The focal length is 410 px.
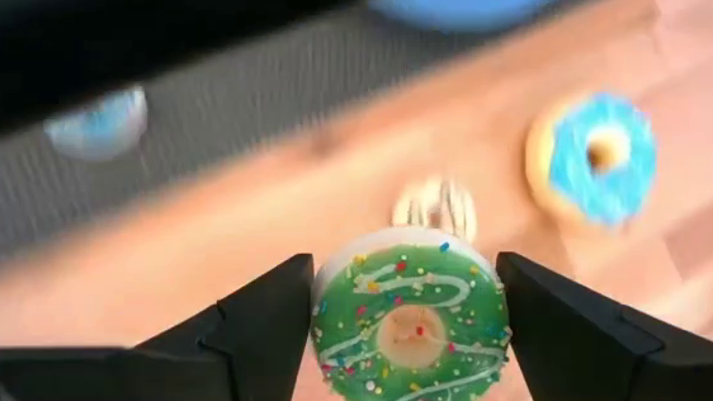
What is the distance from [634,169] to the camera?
0.235m

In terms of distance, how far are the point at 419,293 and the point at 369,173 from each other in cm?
15.4

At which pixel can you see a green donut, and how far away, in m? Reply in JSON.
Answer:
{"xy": [410, 322], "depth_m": 0.089}

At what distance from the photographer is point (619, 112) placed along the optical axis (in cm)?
23.2

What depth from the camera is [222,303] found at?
76 mm

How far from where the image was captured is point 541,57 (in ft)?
0.843

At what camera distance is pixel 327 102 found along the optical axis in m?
0.235

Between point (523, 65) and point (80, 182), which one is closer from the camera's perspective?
point (80, 182)

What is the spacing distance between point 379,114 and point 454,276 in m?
0.166

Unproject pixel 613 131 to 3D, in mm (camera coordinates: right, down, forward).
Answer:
(150, -40, 232)

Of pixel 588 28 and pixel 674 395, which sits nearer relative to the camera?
pixel 674 395

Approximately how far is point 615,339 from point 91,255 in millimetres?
234

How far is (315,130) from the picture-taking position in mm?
234

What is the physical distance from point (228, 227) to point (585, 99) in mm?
221

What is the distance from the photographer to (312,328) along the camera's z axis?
0.312 feet

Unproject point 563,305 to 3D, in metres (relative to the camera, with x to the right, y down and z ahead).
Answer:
(0.038, 0.019, 0.073)

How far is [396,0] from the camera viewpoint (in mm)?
239

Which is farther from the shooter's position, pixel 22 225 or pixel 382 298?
pixel 22 225
